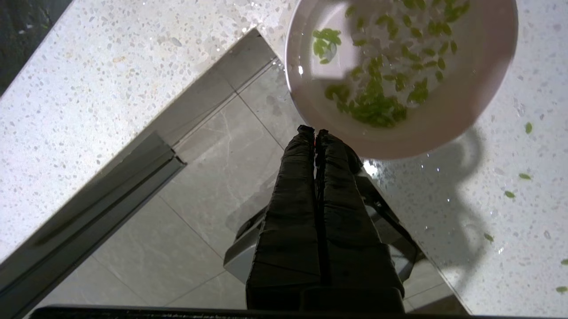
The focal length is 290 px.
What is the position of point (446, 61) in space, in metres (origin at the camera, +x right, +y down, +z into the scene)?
(0.099, -0.062, 0.174)

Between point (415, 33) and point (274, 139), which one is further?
point (274, 139)

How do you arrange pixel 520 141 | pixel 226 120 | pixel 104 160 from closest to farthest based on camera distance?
pixel 520 141, pixel 104 160, pixel 226 120

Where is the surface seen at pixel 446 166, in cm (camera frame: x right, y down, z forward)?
(12.6, 0.2, 22.3)

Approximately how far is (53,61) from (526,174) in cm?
37.9

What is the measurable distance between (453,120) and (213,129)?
3.699 feet

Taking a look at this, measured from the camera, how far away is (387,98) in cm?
19.6

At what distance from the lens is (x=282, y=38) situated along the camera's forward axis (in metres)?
0.20

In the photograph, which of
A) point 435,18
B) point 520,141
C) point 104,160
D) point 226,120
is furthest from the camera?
point 226,120

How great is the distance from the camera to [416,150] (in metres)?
0.19

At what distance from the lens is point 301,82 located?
0.19m

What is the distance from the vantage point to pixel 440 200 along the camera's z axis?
234 mm

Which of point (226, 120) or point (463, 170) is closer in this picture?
point (463, 170)

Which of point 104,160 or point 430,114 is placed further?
point 104,160

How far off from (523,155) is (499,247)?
0.277 feet

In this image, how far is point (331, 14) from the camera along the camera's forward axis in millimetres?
185

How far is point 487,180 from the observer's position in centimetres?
22.2

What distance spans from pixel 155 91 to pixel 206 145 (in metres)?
1.07

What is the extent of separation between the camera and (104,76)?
23.1 cm

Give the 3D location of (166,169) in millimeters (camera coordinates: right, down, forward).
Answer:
(-477, 26, 1179)

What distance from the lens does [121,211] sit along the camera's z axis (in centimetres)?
87.6

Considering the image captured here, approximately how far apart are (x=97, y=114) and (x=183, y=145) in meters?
1.08

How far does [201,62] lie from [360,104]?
4.76 inches
